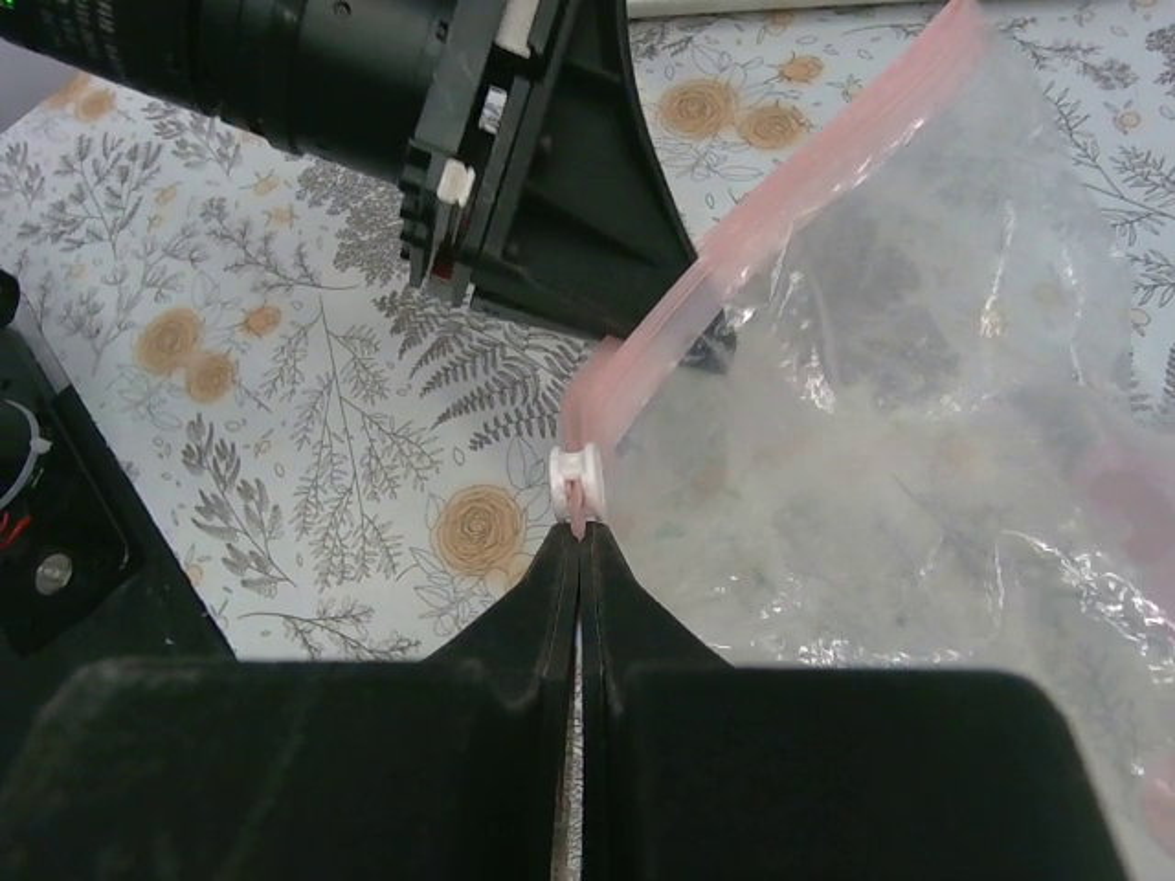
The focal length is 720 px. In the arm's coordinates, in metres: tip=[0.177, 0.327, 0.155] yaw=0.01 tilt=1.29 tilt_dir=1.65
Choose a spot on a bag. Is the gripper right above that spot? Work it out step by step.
Bag: pixel (915, 476)
Spot straight below the gripper: (667, 643)
Gap right in the image ~ 0.099 m
Gap up in the image ~ 0.060 m
Image right, in the arm's axes = (cos(yaw), sin(yaw)) = (cos(0.01), sin(0.01)) = (1.000, 0.010)
Image up, in the arm's axes = (-sin(yaw), cos(yaw)) = (-0.010, 1.000)
Move = gap right * image right + gap up * image up = 0.099 * (1.000, 0.010) + 0.060 * (-0.010, 1.000) = (0.098, 0.061) m
New position = tip + move = (0.177, 0.327) + (0.098, 0.061) = (0.275, 0.388) m
Distance to move = sqrt(0.098**2 + 0.061**2) = 0.115 m
Lined up (within 0.02 m)? 0.115 >= 0.02, so no
